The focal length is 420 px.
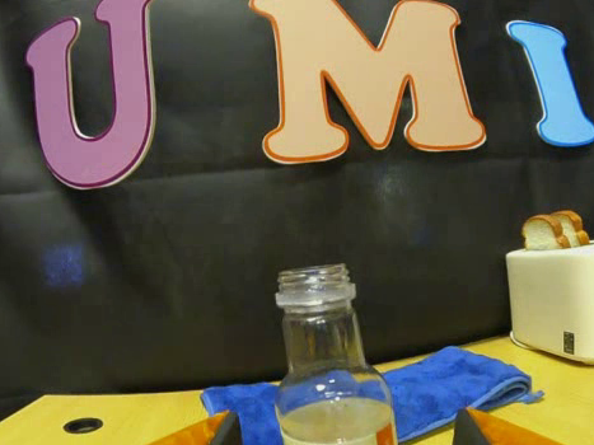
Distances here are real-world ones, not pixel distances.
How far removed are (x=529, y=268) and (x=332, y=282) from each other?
1.362 ft

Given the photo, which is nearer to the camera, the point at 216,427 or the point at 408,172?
the point at 216,427

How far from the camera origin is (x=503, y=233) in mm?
549

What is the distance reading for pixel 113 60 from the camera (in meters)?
0.532

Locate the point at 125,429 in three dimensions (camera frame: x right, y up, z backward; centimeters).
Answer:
(-21.7, -27.7, -40.3)

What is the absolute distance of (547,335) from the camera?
0.430 meters

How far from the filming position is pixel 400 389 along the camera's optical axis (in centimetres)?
35.7

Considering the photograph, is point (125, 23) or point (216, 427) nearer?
point (216, 427)

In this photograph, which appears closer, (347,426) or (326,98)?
(347,426)

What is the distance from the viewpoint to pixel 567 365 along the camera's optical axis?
38.4 centimetres

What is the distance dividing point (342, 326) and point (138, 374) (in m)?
0.477

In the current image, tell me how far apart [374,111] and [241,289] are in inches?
13.15

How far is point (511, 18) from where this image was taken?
591 mm

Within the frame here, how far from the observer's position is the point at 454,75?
1.837ft

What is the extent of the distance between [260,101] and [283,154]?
95 mm

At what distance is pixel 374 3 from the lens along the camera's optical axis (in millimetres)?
568

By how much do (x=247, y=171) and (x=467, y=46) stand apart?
1.409 ft

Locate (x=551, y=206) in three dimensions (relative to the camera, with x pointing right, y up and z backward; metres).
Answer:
(0.403, 0.034, -0.557)

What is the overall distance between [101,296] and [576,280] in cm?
61.7

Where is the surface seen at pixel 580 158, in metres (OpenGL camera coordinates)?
(0.479, 0.133, -0.565)

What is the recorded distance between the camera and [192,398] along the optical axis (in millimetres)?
500
